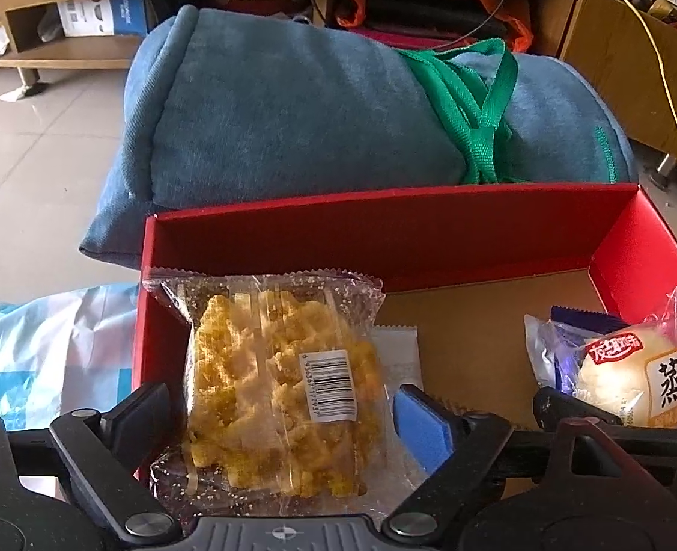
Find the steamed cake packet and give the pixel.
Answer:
(640,381)

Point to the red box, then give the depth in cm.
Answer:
(393, 237), 22.1 cm

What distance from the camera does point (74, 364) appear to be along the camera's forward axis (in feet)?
0.678

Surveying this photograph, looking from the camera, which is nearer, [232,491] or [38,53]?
[232,491]

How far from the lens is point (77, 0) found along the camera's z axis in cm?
67.6

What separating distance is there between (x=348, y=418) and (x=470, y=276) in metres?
0.141

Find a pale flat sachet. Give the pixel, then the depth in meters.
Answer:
[396,357], 0.211 meters

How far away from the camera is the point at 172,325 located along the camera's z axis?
0.589ft

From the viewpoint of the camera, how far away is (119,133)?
0.730 metres

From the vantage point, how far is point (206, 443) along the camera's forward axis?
0.417 ft

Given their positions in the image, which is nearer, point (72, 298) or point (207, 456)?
point (207, 456)

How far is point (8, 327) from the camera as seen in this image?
8.45 inches

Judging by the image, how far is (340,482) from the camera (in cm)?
13.9

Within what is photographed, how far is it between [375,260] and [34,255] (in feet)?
1.870

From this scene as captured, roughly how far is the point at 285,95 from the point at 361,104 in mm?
44

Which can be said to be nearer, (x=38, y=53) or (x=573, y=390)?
(x=573, y=390)

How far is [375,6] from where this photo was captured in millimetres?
642

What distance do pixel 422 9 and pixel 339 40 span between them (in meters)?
0.471

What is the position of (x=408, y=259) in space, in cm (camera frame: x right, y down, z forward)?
(3.7, -0.8, 23.5)

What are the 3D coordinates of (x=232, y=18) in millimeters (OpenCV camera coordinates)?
(-66, -173, 260)
